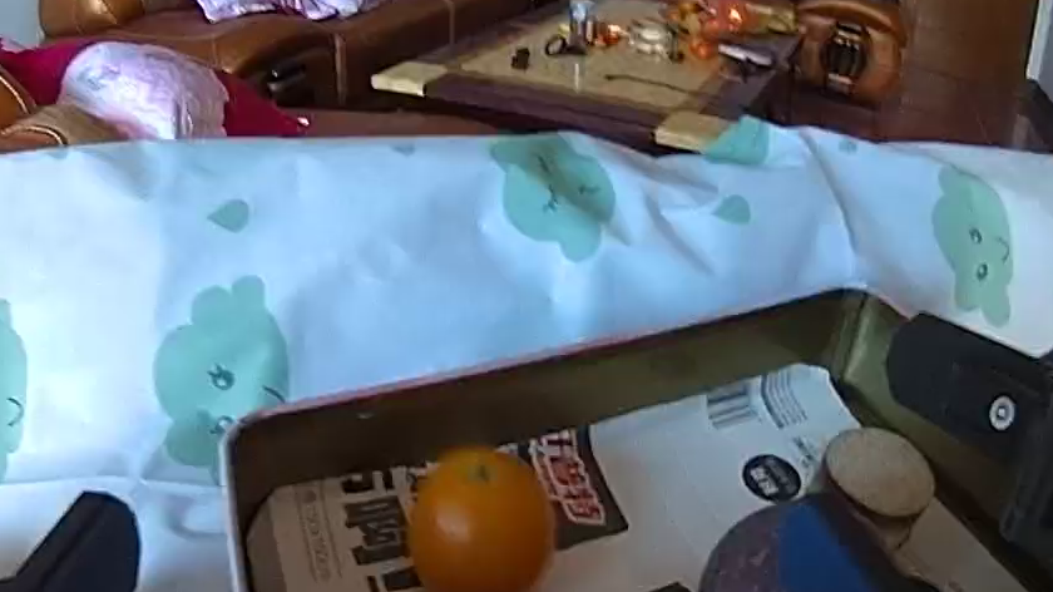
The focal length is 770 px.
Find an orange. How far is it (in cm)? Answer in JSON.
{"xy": [480, 522], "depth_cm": 16.4}
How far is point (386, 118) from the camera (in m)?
1.590
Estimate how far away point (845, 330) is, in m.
0.231
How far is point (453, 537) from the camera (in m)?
0.164
